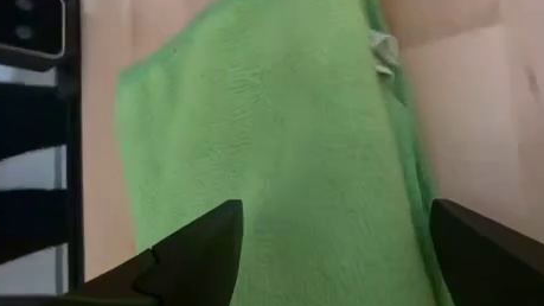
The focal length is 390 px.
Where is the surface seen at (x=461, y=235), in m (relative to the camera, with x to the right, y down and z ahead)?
(0.044, 0.019, 0.086)

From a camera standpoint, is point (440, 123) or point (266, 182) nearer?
point (440, 123)

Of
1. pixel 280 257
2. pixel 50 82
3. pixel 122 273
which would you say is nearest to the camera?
pixel 122 273

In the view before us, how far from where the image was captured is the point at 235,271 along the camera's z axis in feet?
0.325

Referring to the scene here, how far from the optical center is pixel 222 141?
0.505 ft

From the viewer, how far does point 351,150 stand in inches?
4.61

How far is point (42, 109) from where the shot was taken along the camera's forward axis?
27.0 cm

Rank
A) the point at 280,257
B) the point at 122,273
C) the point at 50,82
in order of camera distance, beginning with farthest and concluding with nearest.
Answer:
the point at 50,82 → the point at 280,257 → the point at 122,273

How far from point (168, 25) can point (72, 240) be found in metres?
0.148

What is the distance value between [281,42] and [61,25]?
18.0 centimetres

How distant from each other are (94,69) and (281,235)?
17.9cm

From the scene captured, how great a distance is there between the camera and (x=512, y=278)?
69 millimetres

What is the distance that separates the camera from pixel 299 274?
0.129 m

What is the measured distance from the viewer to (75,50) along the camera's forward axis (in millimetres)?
257

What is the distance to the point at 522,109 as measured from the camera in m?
0.104

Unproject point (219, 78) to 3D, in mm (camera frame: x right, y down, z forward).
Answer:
(-20, -29, 154)

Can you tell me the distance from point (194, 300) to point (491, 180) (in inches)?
3.49

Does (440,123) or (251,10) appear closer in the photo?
(440,123)

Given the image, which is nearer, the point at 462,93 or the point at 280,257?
the point at 462,93

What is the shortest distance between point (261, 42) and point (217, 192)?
61 mm

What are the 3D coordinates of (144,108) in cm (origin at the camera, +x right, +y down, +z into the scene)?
(-5.9, -2.1, 18.5)

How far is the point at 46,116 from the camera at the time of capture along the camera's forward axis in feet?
0.884

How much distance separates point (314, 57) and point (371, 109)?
27mm
